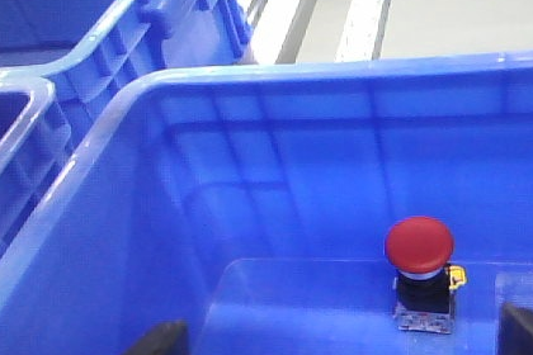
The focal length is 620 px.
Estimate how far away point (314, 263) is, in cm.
43.3
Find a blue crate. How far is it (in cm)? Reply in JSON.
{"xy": [230, 198], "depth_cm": 40.3}
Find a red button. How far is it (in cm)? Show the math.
Location: (419, 245)
Endpoints: (385, 245), (453, 245)
Size in pixels = 453 - 385 = 68 px
Actual size: about 3.7 cm
Depth = focal length * actual size / size in pixels = 620 * 3.7 / 68 = 33.7 cm
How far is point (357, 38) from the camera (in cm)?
67.6
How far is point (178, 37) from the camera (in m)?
0.507
